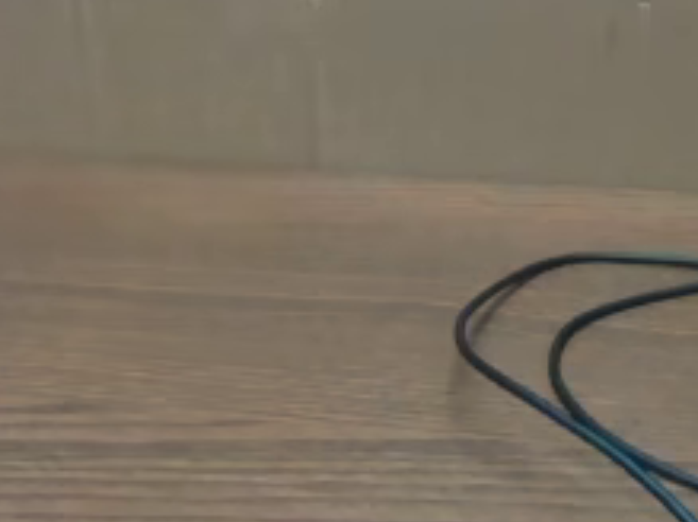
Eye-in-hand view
camera to point (361,501) distance pls
(in cm) Round it. Answer: 38
Is point (145,112) further away from the camera than point (562,444)? Write 1 for yes and 0 for no. Answer: 1
Distance of point (578,265) from the lens, in cm? Round it. Answer: 53
Is point (135,221) more distant from the camera than 27 cm? Write 1 for yes and 0 for no. Answer: 1
